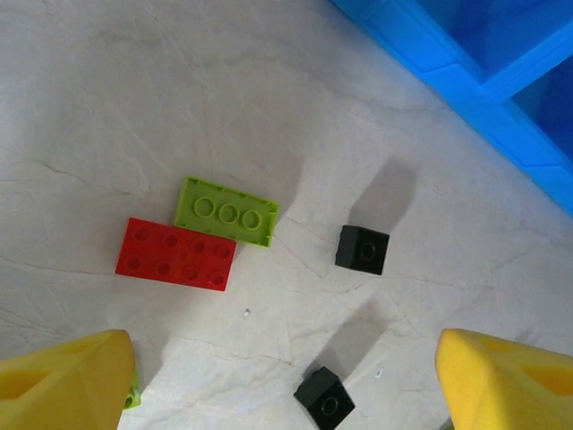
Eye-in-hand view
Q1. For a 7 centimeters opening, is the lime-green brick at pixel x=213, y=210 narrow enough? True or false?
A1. True

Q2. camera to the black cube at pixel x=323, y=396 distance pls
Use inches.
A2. 9.7 inches.

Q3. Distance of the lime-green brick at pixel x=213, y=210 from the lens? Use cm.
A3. 21.7 centimeters from the camera.

